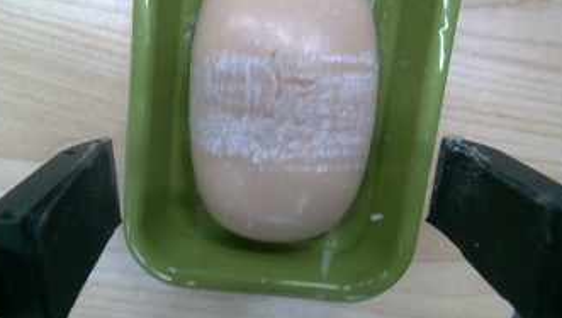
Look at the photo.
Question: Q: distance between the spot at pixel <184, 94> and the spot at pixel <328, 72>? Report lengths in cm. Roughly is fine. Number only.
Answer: 6

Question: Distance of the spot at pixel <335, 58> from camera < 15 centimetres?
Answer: yes

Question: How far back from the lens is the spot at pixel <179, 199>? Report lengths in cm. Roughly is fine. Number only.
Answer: 13

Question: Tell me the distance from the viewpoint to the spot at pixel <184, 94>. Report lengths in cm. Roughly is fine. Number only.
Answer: 12

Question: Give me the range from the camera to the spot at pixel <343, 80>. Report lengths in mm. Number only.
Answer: 79

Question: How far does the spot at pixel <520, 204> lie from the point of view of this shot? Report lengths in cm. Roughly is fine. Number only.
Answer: 7

